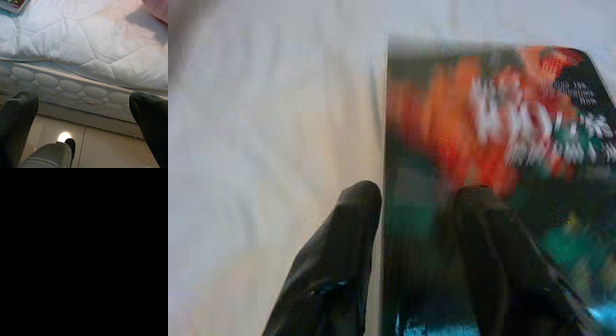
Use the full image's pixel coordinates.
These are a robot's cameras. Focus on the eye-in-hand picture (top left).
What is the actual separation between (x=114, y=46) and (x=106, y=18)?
68mm

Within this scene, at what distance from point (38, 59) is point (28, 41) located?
4.6 centimetres

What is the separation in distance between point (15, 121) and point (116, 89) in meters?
0.32

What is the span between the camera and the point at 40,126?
736 millimetres

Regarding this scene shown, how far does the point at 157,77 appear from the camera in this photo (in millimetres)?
318

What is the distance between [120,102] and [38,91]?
25.8cm

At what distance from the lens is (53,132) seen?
0.73 m

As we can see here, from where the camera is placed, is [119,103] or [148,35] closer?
[148,35]

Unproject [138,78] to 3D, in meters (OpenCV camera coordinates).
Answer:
(0.119, -0.012, 0.322)

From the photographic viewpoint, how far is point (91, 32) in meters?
0.31

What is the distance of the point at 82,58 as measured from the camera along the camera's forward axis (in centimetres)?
31.3

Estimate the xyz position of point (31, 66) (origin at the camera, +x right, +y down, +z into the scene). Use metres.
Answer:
(-0.130, -0.044, 0.345)

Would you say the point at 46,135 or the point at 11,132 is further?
the point at 46,135

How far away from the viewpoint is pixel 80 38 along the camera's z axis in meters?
0.30

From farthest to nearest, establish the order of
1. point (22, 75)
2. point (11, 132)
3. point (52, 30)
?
point (22, 75) > point (52, 30) > point (11, 132)

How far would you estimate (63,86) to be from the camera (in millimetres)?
399

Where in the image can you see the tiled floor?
(108, 147)

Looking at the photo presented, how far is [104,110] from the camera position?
48.9 cm
